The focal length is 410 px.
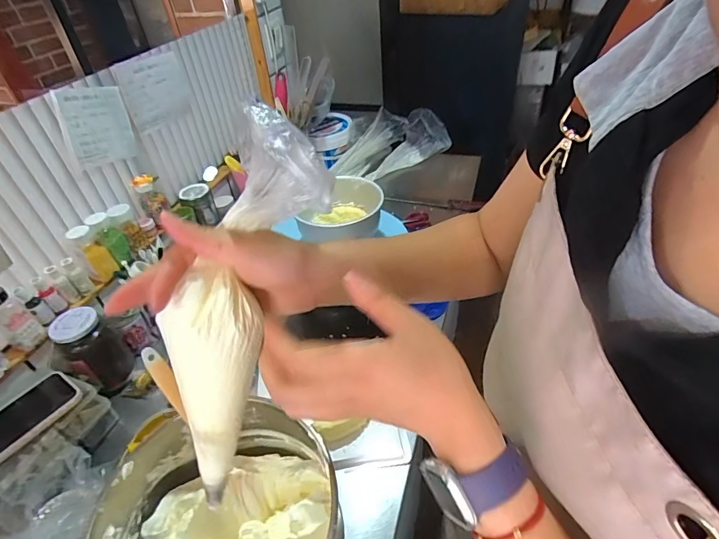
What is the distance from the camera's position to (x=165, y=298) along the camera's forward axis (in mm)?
294

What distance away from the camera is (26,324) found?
65.2 centimetres

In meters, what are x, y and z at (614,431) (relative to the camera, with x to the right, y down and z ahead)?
(0.119, 0.076, 0.194)

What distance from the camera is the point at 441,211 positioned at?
110.2cm

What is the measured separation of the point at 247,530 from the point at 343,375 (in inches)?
12.98

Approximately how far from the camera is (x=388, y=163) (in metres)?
1.265

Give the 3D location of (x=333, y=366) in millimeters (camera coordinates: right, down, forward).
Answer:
(-17, 62, 264)

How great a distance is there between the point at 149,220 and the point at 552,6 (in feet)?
7.769

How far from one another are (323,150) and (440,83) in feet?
3.072

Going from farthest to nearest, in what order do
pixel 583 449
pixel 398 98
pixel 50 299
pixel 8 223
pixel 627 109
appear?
pixel 398 98 → pixel 50 299 → pixel 8 223 → pixel 583 449 → pixel 627 109

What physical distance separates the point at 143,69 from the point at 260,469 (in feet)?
2.567

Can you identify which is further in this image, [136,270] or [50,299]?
[136,270]

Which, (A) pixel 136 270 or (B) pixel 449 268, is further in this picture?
(A) pixel 136 270

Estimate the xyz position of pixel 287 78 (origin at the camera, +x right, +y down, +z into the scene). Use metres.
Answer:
(-0.208, -0.552, 1.194)

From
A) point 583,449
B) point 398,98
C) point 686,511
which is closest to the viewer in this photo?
point 686,511

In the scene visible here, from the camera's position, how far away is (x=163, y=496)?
1.562ft

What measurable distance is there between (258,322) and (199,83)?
0.876 meters

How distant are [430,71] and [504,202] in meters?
1.671

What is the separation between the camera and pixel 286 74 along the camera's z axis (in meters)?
1.192

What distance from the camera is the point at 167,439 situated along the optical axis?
0.470 metres

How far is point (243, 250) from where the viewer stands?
0.990ft

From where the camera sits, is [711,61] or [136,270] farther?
[136,270]

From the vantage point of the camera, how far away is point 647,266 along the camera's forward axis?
0.190m
